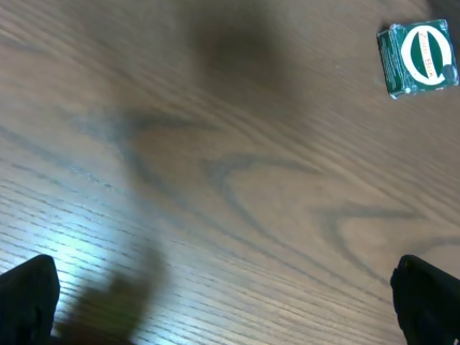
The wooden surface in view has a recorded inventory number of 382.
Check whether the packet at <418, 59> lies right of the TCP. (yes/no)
yes
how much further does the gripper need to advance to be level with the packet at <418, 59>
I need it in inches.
9.9 inches
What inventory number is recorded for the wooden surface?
Inventory number 382.
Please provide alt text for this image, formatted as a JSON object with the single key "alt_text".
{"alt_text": "A small green and white wrapped square on a brown wood-grain surface, viewed from above between two dark gripper fingers."}
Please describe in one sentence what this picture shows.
A small, shiny green square item with a white circular design lies on a brown wood-grain surface, with the dark tips of a gripper visible at the lower corners.
